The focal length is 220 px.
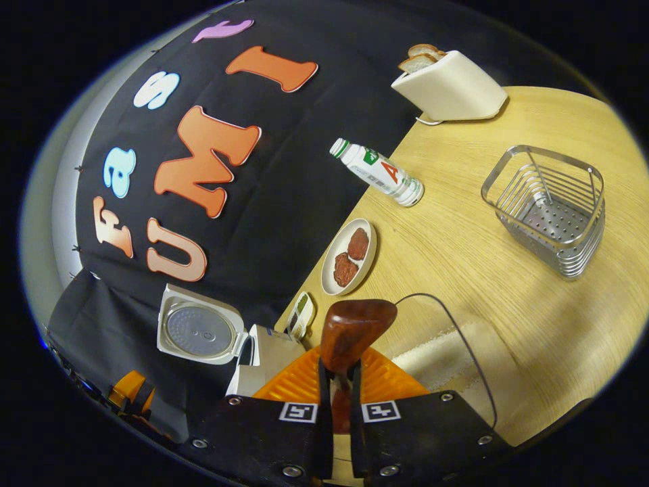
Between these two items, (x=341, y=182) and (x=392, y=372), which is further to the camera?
(x=341, y=182)

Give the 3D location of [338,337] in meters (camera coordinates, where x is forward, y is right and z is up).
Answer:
(0.085, 0.006, -0.045)

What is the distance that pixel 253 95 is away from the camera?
1.643ft

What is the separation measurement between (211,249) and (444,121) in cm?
89.8

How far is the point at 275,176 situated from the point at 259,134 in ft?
0.56

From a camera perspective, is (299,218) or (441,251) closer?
(441,251)

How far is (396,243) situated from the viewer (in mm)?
404

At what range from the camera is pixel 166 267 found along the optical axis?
74.2 centimetres

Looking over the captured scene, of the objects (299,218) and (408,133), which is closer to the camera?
(408,133)

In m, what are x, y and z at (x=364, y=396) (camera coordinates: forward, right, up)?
(0.074, 0.017, -0.078)

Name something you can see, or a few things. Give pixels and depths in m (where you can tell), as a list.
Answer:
- brown wooden spoon [354,326]: 0.080 m
- small white bottle [380,172]: 0.350 m
- cooker [201,331]: 0.486 m
- wire chopstick holder [548,214]
- wooden table [497,283]: 0.183 m

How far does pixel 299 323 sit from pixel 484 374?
0.56 metres

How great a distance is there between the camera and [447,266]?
10.51 inches

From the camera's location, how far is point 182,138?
1.755 ft

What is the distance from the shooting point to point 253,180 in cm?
66.0

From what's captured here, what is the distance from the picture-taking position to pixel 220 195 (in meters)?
0.67

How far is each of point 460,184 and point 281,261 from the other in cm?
70.9

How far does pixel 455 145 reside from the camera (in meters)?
0.34
